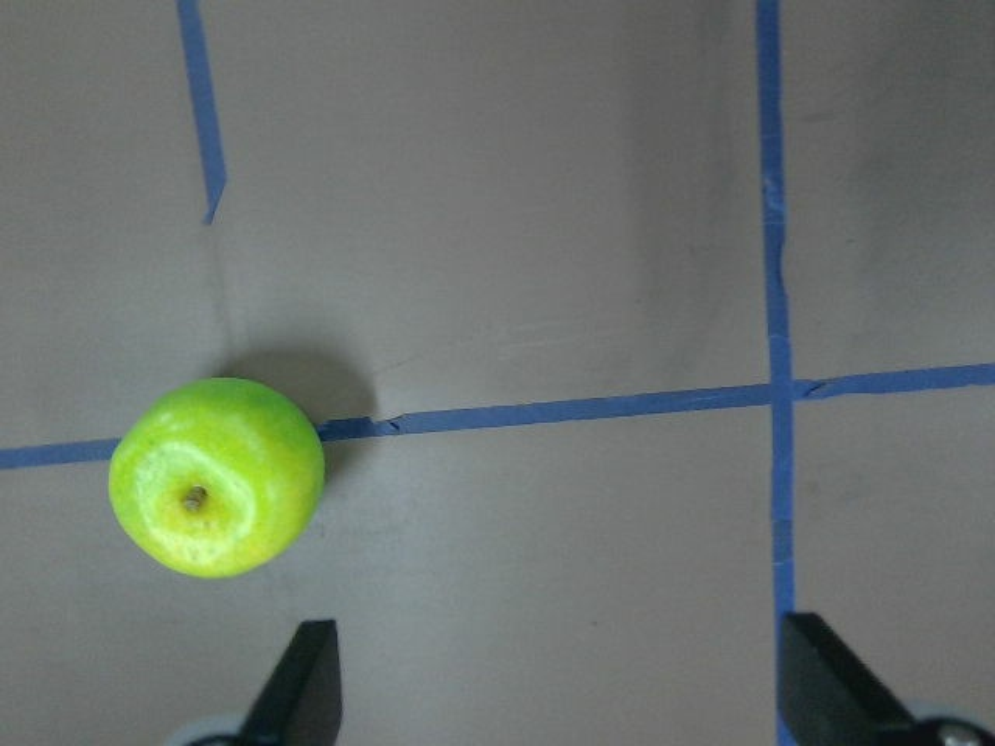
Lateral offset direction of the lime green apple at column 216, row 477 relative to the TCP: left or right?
That's left.
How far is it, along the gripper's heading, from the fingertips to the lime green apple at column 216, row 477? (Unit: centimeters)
About 12.1 cm, forward only.
